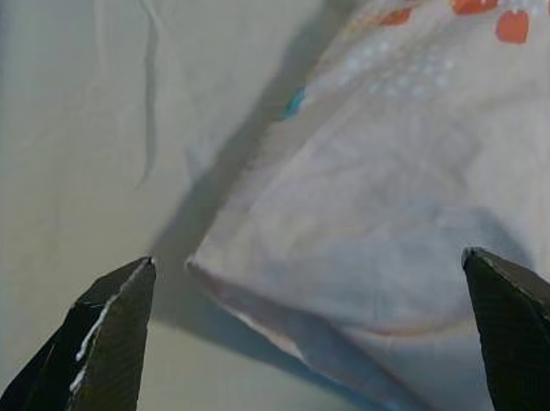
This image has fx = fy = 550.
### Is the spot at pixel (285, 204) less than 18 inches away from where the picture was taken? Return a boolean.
true

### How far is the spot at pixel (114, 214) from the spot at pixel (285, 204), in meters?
~0.138 meters

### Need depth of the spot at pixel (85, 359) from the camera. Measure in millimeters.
78 millimeters from the camera.

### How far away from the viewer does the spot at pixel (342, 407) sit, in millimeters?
The camera is 307 millimeters from the spot at pixel (342, 407).

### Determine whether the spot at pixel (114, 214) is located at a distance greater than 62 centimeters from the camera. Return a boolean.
false

